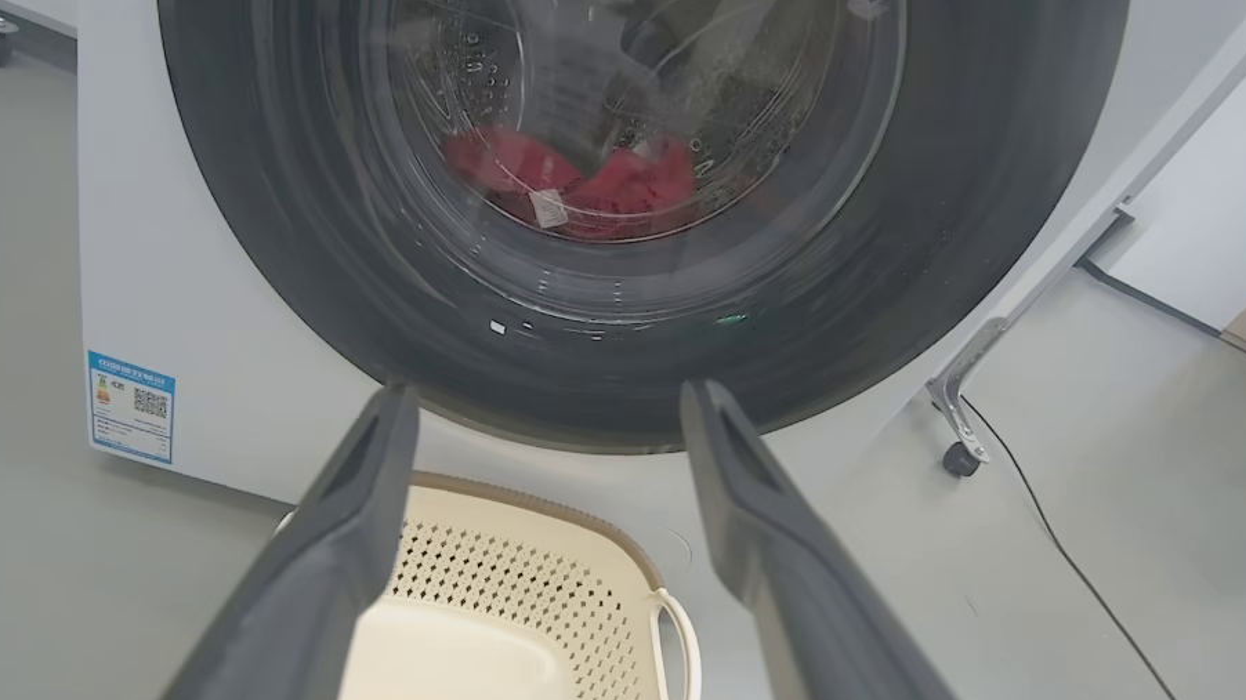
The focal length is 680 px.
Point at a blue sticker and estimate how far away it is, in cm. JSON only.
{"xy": [127, 388], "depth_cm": 47.4}
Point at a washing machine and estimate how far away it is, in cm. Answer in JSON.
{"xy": [612, 98], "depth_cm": 42.7}
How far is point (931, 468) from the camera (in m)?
1.052
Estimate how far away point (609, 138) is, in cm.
44.6
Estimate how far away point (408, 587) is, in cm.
51.4
